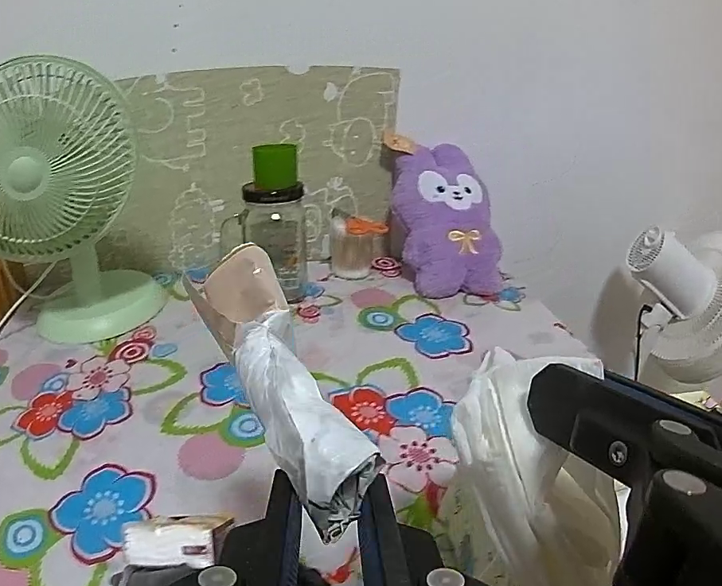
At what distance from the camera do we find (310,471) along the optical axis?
0.10m

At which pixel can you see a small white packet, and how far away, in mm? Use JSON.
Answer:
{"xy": [177, 539], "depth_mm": 212}

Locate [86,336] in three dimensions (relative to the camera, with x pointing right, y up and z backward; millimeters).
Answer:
(-311, -43, -494)

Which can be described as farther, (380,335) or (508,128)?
(508,128)

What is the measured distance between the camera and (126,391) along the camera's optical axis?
0.42 metres

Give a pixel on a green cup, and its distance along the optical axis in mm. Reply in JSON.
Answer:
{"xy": [276, 165], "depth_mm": 528}

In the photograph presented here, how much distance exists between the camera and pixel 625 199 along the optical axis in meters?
0.81

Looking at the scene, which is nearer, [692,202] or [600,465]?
[600,465]

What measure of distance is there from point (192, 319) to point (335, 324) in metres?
0.17

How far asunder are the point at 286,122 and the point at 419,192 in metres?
0.20

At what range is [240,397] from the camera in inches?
16.58

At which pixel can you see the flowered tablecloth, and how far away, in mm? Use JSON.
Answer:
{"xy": [97, 408], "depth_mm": 393}

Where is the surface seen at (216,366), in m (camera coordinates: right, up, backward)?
(-0.142, -0.070, -0.463)

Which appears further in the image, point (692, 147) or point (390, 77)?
point (692, 147)

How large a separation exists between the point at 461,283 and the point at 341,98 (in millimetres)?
298

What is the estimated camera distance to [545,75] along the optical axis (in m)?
0.68

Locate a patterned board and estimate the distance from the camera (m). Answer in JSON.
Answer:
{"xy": [224, 137], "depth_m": 0.622}

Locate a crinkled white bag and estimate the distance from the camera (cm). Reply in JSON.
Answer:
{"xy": [511, 479], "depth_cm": 10.7}

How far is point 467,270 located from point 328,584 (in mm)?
448

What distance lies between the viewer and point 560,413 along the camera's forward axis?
110 mm

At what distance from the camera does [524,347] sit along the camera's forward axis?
1.705ft

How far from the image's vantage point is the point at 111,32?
20.39 inches
